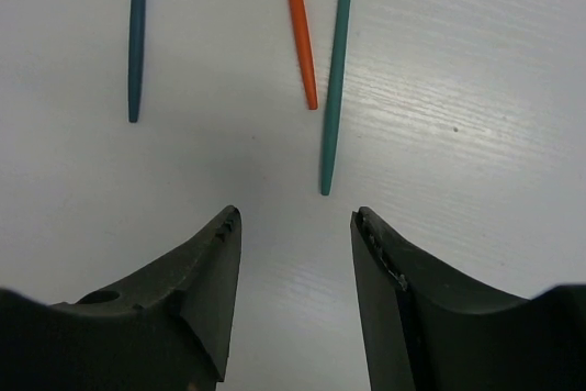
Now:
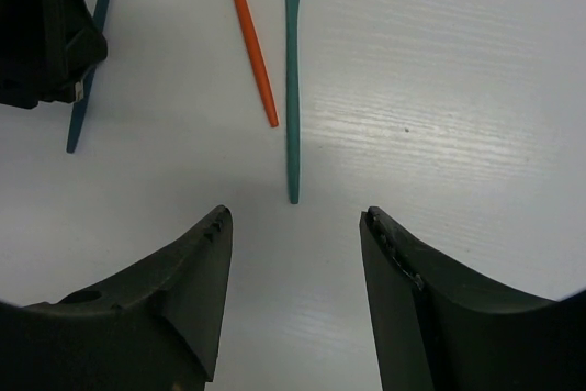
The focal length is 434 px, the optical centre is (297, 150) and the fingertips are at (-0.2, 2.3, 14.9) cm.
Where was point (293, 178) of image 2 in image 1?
[326, 168]
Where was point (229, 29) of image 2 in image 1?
out of view
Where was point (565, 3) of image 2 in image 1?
out of view
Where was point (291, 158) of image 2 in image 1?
[326, 147]
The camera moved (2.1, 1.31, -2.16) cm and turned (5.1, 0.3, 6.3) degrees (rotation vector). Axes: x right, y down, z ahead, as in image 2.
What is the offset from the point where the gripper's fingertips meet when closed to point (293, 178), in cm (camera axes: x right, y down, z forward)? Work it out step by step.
In image 1: (326, 168)
Lens distortion: small
Corrected for the turn = (326, 168) rotated by (-5.1, -0.3, -6.3) degrees = (328, 204)
Parallax in x = 328 - 293 = 35 px
Pixels from centre = 328 - 297 = 31 px
Depth = (focal length × move right - pixels from centre × move ahead) / parallax = (434 × 2.1 - 31 × (-2.16)) / 35 = (911.4 - (-66.96)) / 35 = 978.36 / 35 = 28.0 cm
Right of the camera = (x - centre x) × depth / focal length = (293 - 297) × 28.0 / 434 = -0.3 cm
Down from the camera = (y - centre y) × depth / focal length = (178 - 150) × 28.0 / 434 = 1.8 cm
From the fingertips = (right, down, depth) - fingertips = (-0.3, 1.8, 28.0) - (-0.2, 2.3, 14.9) = (-0.1, -0.5, 13.1) cm
Between the fingers? no
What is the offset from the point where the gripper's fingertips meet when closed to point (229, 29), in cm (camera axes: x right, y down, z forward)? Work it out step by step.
In image 1: out of view, so can't triangulate
Depth by eye ≈ 27.6 cm
Right of the camera = (x - centre x) × depth / focal length = (229 - 297) × 27.6 / 434 = -4.3 cm
Down from the camera = (y - centre y) × depth / focal length = (29 - 150) × 27.6 / 434 = -7.7 cm
From the fingertips = (right, down, depth) - fingertips = (-4.3, -7.7, 27.6) - (-0.2, 2.3, 14.9) = (-4.1, -10.0, 12.7) cm
Between the fingers? no
